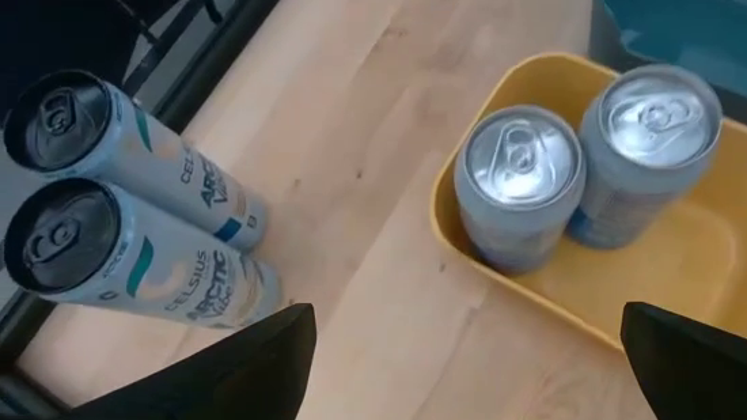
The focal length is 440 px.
Query: Sweeping upward from the bottom border of the picture, would the silver soda can at pixel (519, 170) be reached after the blue-marked can at pixel (102, 252)? Format: JSON
Result: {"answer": "yes"}
Query: Would a gripper moving from the silver soda can at pixel (519, 170) to the blue-marked can at pixel (102, 252) need to go leftward in the frame? Format: JSON
Result: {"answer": "yes"}
Query: Would rotating the camera to the left push the yellow tray at pixel (734, 263) further from the centre of view? Format: JSON
Result: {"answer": "yes"}
Query: From the camera's view, to catch the blue-marked can at pixel (102, 252) before it topples sideways into the silver soda can at pixel (519, 170), put the support on its left or right side? Format: JSON
Result: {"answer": "right"}
Query: Which way, left or right, should the yellow tray at pixel (734, 263) be pushed, as seen from the camera, to bring it to the middle of the picture? Format: JSON
Result: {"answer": "left"}
